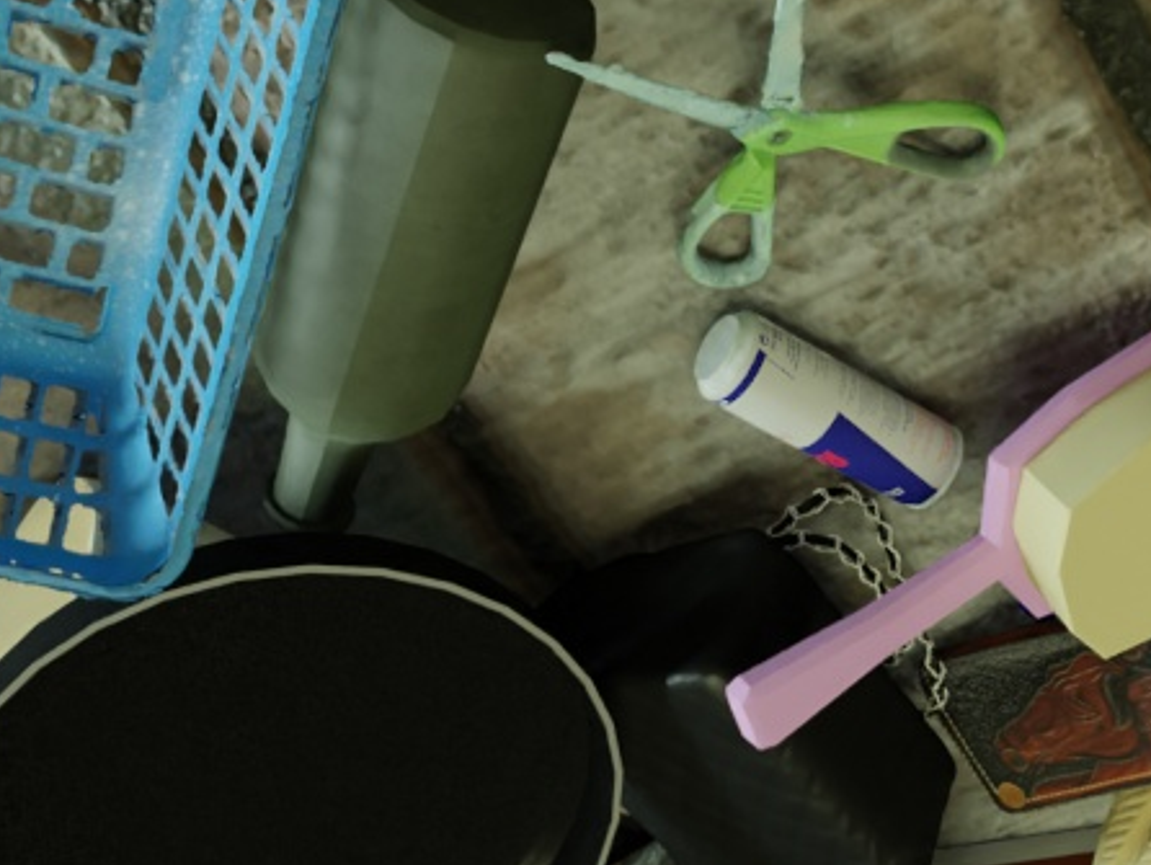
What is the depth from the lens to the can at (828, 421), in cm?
79.7
